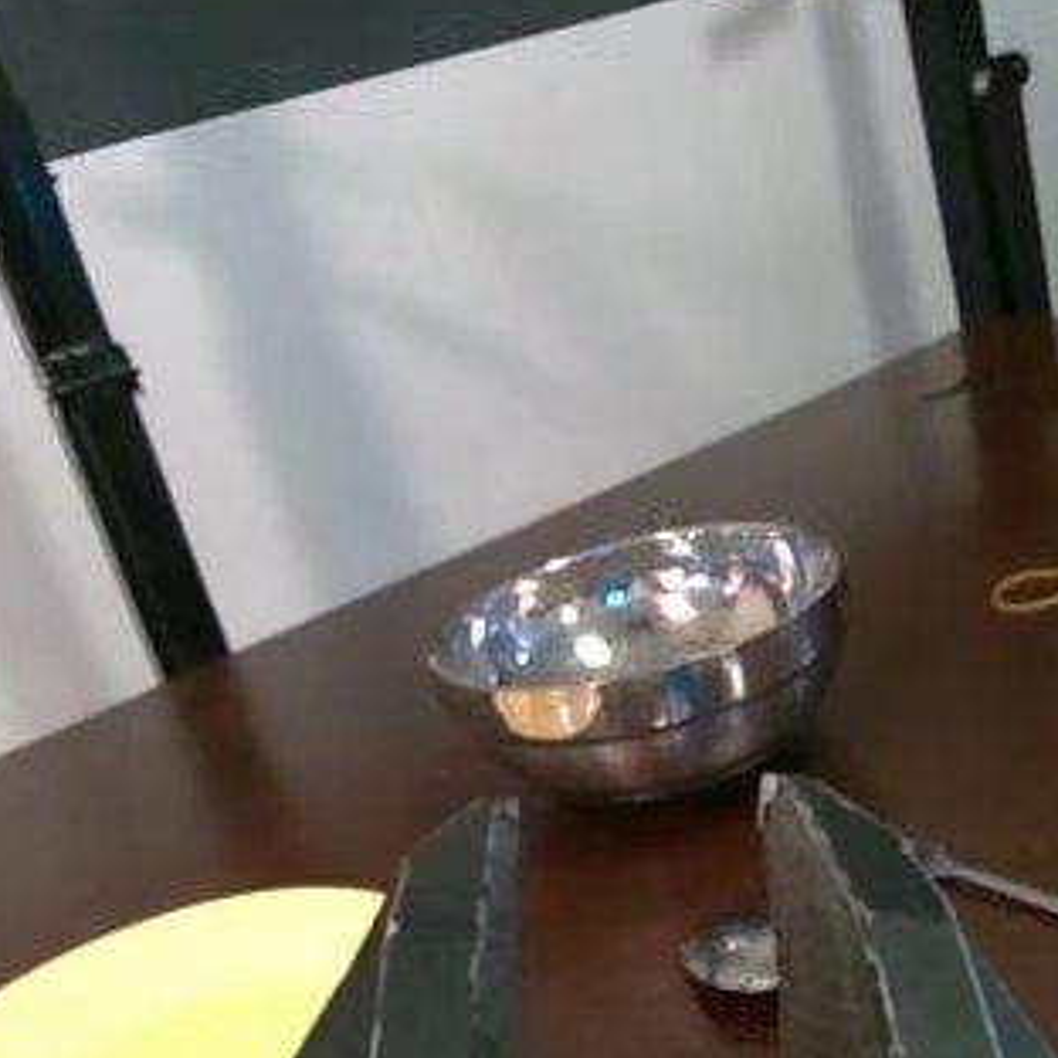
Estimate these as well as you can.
Looking through the camera, the silver bowl seen at (578, 696) is about 18 inches away.
From the image, the width of the silver bowl seen at (578, 696) is estimated at 5 inches.
